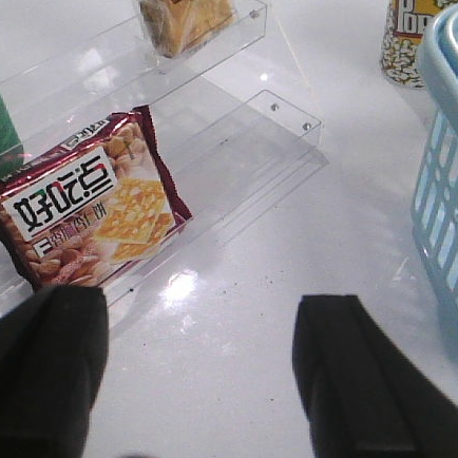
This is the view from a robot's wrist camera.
[request] Would a ruler show the red snack pack seen at x=91, y=208 as wider than 8 cm? Answer yes or no.
[reply] yes
